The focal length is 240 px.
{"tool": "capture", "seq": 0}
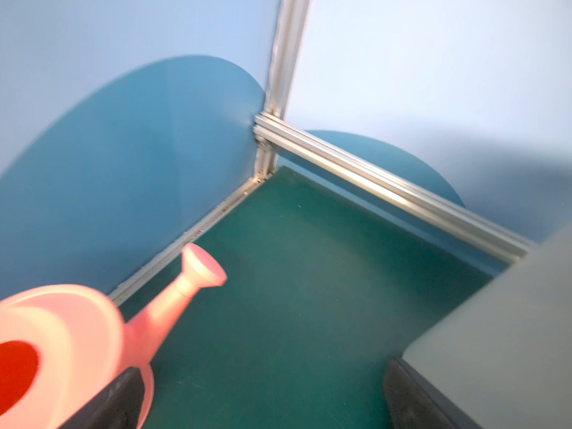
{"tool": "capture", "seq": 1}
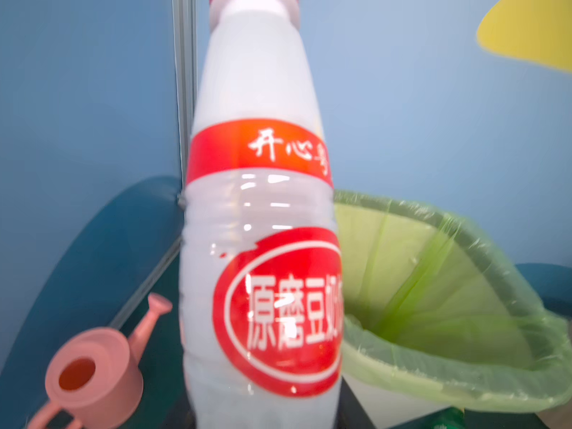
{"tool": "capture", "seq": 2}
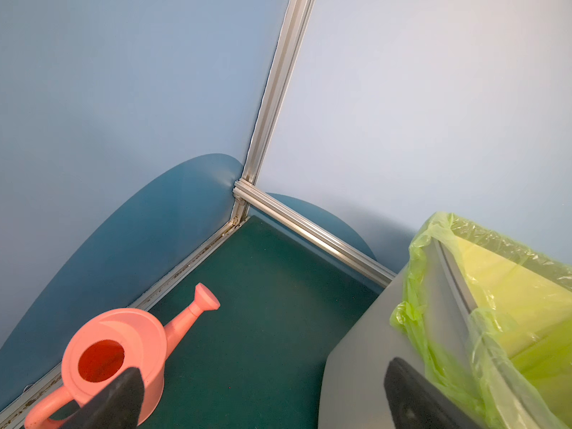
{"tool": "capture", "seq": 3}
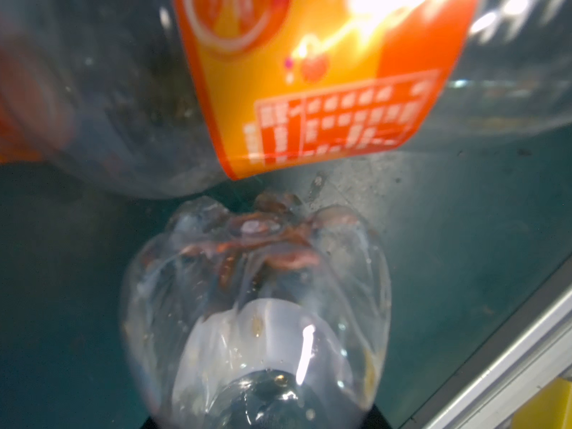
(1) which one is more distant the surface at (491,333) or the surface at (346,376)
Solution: The surface at (491,333).
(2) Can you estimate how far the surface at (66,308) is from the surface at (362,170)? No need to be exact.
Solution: Roughly 151 millimeters.
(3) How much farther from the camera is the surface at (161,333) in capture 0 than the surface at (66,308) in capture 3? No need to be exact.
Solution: 71 millimeters.
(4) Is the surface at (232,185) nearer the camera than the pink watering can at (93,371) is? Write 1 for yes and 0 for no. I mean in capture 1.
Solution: 1
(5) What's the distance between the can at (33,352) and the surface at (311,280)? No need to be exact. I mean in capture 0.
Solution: Roughly 285 millimeters.
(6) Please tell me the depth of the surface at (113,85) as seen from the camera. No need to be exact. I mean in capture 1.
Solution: Roughly 354 millimeters.
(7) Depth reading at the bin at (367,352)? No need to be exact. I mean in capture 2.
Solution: Roughly 290 millimeters.
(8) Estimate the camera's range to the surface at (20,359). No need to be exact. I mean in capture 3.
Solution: Roughly 109 millimeters.
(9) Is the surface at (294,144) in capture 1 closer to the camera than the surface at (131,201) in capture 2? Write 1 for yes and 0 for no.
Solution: 1
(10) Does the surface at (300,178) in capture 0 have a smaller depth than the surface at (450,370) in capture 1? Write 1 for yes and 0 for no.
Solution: 0
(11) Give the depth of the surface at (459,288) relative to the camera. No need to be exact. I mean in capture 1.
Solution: Roughly 342 millimeters.
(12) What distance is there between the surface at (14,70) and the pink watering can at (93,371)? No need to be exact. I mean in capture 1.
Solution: Roughly 337 millimeters.
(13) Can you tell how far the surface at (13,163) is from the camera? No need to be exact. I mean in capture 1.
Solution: Roughly 244 millimeters.
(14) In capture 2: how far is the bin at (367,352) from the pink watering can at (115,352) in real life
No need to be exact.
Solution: Roughly 289 millimeters.
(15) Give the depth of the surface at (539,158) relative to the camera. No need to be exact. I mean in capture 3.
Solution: Roughly 110 millimeters.
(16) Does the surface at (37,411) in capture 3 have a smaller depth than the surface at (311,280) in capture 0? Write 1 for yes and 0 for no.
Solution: 1
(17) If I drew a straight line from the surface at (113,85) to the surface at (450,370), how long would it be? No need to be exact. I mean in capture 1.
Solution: Roughly 517 millimeters.
